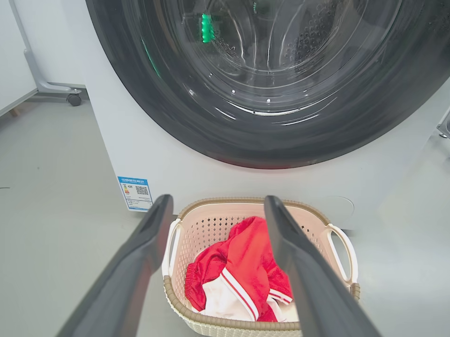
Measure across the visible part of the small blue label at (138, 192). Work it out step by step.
Real size ≈ 6.3 cm
Opposite edges: (124, 196), (149, 189)
Size in the image = √((149 − 124)² + (196 − 189)²) = 26 px
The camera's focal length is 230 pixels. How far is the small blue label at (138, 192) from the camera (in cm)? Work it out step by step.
Depth = focal length × real size ÷ size in the image = 230 × 6.3 ÷ 26 = 55.7 cm
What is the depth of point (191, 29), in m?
0.333
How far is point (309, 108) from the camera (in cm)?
36.2
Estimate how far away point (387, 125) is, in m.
0.341
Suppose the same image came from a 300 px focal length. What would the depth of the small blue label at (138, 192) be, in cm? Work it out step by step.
Depth = focal length × real size ÷ size in the image = 300 × 6.3 ÷ 26 = 72.7 cm
